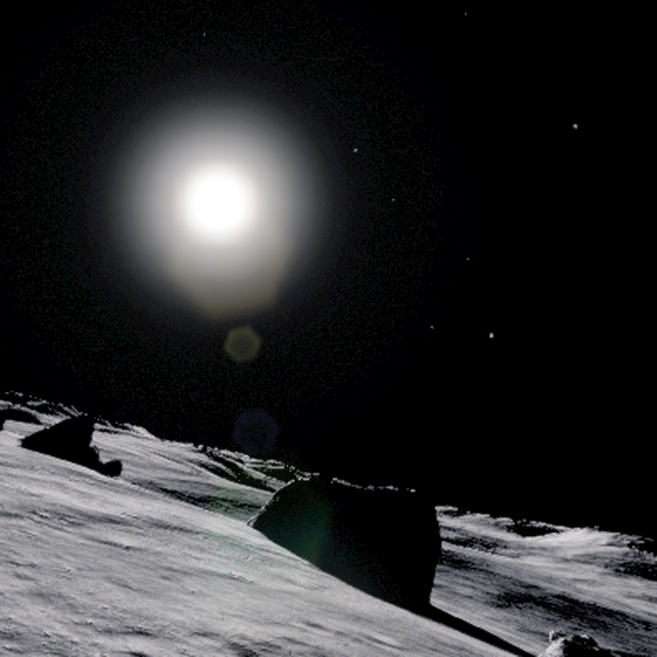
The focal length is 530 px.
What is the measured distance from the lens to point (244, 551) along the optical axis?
21.0 m

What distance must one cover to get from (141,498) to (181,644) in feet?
78.4

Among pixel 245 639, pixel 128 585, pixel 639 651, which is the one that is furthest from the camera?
pixel 639 651

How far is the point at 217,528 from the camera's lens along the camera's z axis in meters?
26.7

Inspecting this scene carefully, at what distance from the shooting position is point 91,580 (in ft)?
35.4

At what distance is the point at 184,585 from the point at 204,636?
150 inches

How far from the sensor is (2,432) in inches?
2531

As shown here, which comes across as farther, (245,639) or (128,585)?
(128,585)

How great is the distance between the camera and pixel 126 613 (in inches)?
365

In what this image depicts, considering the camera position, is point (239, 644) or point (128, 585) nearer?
point (239, 644)

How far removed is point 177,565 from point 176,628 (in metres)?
5.95

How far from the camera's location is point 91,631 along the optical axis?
25.8 ft

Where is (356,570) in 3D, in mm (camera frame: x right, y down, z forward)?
(1448, 14200, 29819)

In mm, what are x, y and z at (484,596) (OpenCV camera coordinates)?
(18049, 32635, 63705)

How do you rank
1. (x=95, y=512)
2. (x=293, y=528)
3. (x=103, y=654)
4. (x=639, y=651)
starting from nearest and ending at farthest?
1. (x=103, y=654)
2. (x=95, y=512)
3. (x=293, y=528)
4. (x=639, y=651)

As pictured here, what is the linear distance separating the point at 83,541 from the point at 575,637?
1432 cm

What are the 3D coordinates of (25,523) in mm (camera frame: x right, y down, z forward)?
(-9620, 6267, 14931)

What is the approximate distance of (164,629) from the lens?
8945 millimetres

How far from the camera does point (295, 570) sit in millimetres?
20384

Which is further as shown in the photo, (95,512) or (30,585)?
(95,512)

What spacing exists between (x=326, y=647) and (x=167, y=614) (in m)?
3.53

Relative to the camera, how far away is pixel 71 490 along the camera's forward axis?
2536 cm

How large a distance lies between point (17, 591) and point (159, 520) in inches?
591
